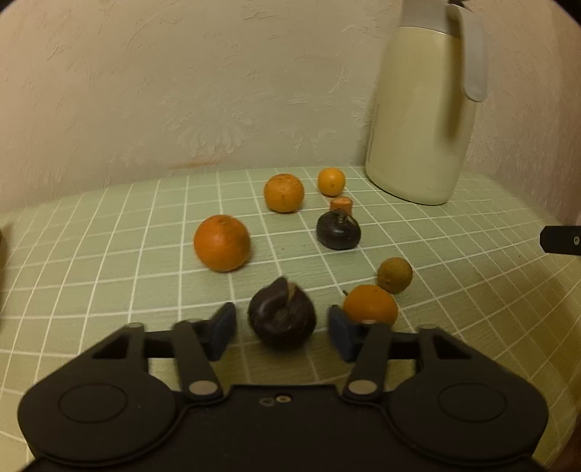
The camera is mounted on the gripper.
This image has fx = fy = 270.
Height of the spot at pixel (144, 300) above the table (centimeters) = 0.0
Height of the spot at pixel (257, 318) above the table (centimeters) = 2.3
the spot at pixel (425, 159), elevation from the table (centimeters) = 5.8
